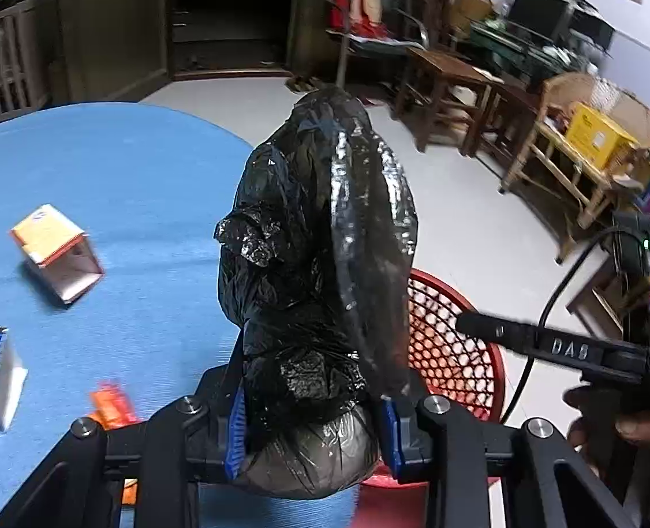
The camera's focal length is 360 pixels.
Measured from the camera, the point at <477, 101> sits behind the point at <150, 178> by 1.32 m.
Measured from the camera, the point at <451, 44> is 2.18 m away.
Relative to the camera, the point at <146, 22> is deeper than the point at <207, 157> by 1.18 m.
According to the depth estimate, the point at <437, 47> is 2.06 m from the camera.
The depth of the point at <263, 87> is 2.19 m.
